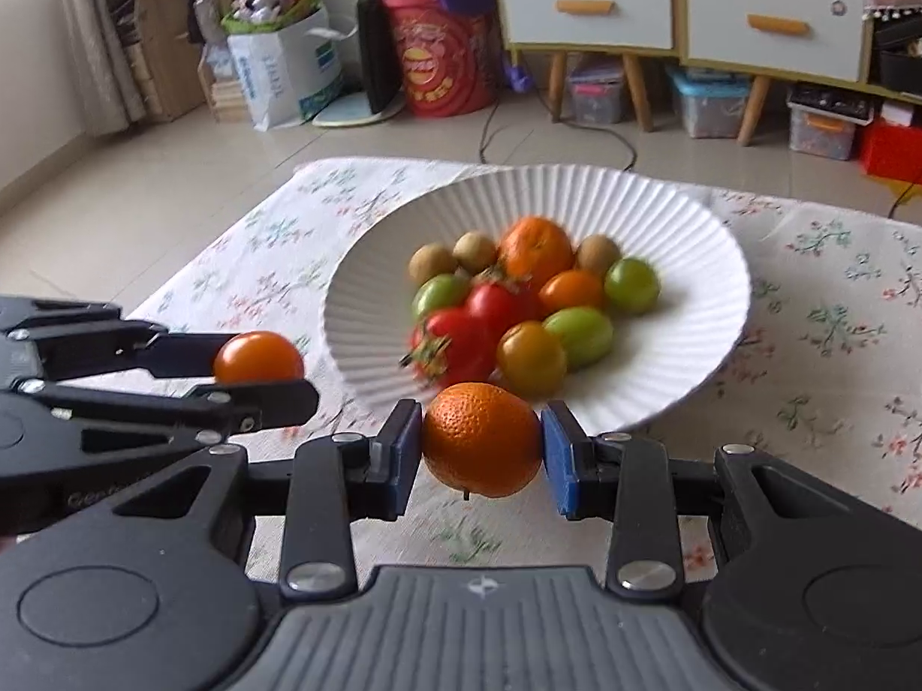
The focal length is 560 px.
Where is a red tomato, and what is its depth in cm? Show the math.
Location: (453, 348)
Edge pixels: (413, 331), (493, 367)
Apparent size = sqrt((493 - 413)**2 + (367 - 331)**2) = 88 px
True size ~ 3.7 cm
Depth = focal length * true size / apparent size = 560 * 3.7 / 88 = 23.5 cm
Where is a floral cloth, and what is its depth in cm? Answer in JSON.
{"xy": [912, 365], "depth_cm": 23.2}
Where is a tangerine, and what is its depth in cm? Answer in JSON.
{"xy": [483, 439], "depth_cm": 12.7}
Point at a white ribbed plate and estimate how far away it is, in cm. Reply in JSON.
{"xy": [666, 351], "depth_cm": 23.5}
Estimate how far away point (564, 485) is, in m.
0.097
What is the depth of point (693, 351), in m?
0.224
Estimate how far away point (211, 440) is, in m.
0.136
